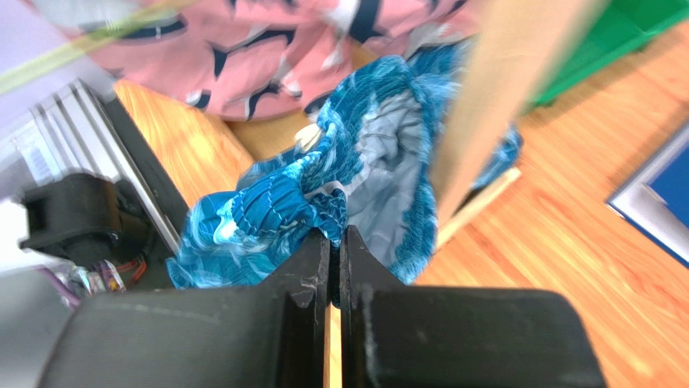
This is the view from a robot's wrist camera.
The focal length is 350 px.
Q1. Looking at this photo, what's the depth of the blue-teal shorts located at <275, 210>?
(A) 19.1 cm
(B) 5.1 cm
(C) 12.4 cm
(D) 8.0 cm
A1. C

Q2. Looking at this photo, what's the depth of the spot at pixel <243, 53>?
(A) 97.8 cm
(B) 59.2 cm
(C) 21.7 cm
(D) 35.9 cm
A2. D

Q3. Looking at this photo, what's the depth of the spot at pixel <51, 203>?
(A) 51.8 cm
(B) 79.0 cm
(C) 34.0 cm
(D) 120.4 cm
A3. C

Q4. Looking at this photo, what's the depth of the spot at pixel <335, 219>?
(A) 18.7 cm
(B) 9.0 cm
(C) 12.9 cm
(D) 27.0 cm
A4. C

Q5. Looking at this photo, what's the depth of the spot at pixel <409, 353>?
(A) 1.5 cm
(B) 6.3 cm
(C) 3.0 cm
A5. C

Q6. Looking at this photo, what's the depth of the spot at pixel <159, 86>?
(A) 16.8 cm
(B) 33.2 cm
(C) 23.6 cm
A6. B

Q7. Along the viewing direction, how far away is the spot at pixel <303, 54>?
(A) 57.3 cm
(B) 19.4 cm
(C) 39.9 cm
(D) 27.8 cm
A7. C

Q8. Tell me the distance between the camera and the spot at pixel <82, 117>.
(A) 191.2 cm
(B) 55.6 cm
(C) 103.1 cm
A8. B

